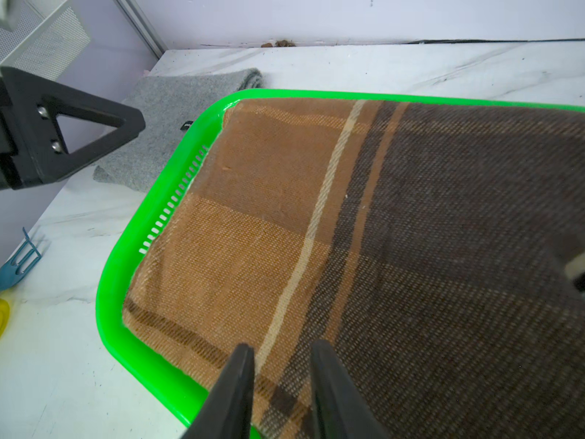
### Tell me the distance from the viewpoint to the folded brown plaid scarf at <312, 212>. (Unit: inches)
Around 6.5 inches.

